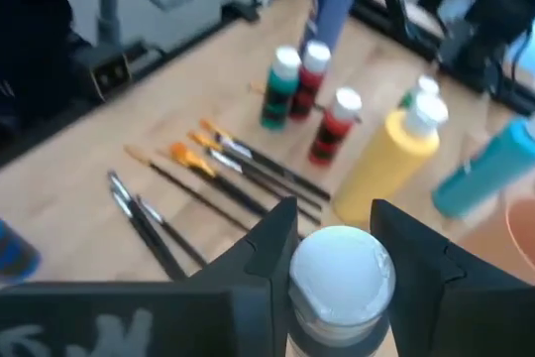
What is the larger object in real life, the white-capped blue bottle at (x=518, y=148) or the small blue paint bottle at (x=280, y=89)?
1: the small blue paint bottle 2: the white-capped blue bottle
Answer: 2
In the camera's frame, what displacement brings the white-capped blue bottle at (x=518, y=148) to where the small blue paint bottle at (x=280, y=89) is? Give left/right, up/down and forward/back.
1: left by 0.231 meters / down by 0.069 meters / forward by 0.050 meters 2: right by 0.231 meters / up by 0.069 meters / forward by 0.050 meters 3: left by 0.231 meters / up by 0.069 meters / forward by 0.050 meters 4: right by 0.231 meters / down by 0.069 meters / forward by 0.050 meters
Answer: 3
